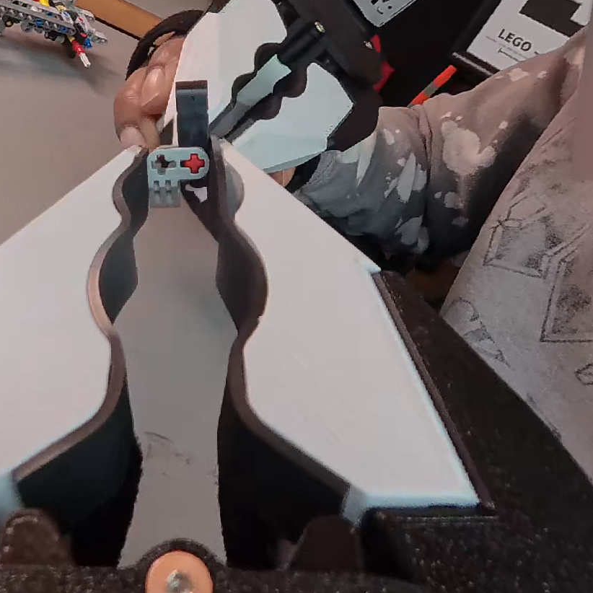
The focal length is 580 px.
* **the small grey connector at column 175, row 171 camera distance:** 14 centimeters.
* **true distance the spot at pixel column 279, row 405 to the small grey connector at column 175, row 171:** 8 centimeters.
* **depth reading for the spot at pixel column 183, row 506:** 23 centimeters.
